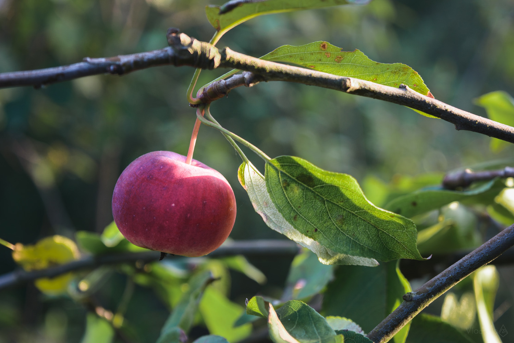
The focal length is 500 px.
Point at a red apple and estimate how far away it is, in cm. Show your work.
Position in the image: (173, 204)
Edge pixels: (114, 189), (233, 221)
Apparent size = √((233 - 114)² + (221 - 189)²) = 123 px
True size ≈ 4.9 cm
Distance = focal length · true size / apparent size = 500 · 4.9 / 123 = 19.9 cm
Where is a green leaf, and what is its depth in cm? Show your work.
Position in the image: (347, 64)
Edge pixels: (262, 56), (425, 86)
Apparent size = √((425 - 262)² + (86 - 56)²) = 166 px
True size ≈ 6.2 cm
Distance = focal length · true size / apparent size = 500 · 6.2 / 166 = 18.7 cm
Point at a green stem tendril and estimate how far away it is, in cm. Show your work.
Position in the image: (234, 137)
Edge pixels: (196, 114), (271, 159)
Apparent size = √((271 - 196)² + (159 - 114)²) = 87 px
True size ≈ 3.3 cm
Distance = focal length · true size / apparent size = 500 · 3.3 / 87 = 19.0 cm
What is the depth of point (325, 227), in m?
0.188
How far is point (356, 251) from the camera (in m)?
0.185
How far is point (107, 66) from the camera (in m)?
0.159
